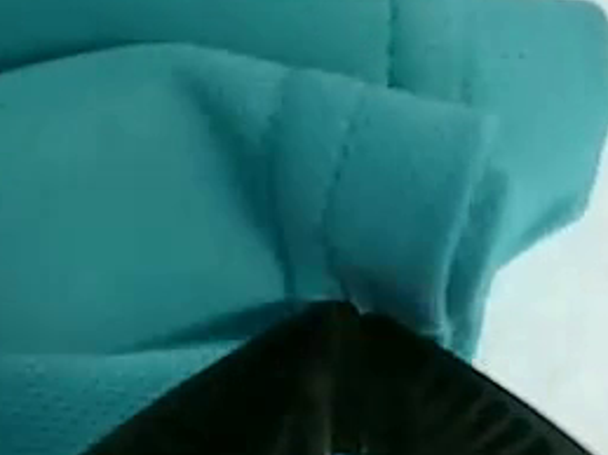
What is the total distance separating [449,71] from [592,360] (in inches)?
1.80

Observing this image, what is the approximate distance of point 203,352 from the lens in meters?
0.134

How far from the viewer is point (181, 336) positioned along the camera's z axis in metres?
0.133

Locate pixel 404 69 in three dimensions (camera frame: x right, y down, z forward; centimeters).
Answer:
(1.1, -1.7, 11.6)

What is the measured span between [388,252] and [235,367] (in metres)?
0.022

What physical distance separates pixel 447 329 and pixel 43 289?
48 mm

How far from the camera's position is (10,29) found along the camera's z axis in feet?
0.397

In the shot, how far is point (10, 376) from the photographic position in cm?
13.6

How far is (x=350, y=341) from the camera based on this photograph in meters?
0.125

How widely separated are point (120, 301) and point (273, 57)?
36 mm

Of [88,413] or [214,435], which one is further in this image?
[88,413]

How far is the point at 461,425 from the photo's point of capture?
0.106 metres

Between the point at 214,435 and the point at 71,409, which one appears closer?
the point at 214,435

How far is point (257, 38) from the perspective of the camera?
0.388 ft

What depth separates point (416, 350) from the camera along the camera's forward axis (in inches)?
4.69

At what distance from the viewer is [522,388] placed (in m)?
0.138

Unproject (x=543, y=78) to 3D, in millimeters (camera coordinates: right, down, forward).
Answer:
(27, -17, 115)

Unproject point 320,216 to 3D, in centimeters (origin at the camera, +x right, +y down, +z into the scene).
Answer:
(0.2, -0.1, 12.3)
